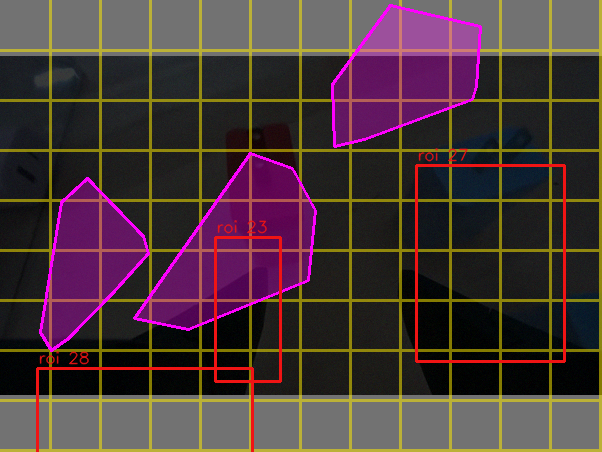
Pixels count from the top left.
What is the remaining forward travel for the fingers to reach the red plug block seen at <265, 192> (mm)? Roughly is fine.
19 mm
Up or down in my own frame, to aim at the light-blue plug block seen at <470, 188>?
Up
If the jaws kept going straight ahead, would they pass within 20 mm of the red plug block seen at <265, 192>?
No
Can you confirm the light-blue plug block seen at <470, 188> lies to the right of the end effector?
Yes
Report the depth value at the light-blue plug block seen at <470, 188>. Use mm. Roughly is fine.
119 mm
